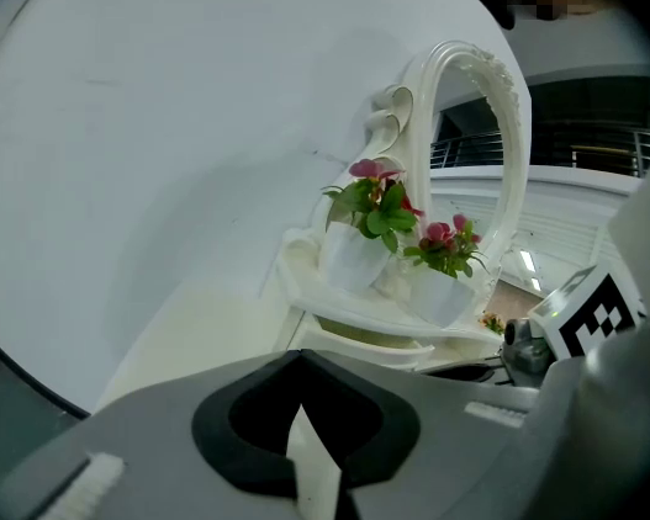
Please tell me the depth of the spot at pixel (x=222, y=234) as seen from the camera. 24.0 centimetres
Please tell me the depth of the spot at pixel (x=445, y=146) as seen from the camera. 319.4 centimetres
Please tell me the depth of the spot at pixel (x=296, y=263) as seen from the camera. 23.2 centimetres
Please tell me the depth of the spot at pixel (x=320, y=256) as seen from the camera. 24.5 centimetres
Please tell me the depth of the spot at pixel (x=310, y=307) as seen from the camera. 14.7 centimetres
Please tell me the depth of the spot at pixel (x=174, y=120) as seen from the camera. 16.6 centimetres
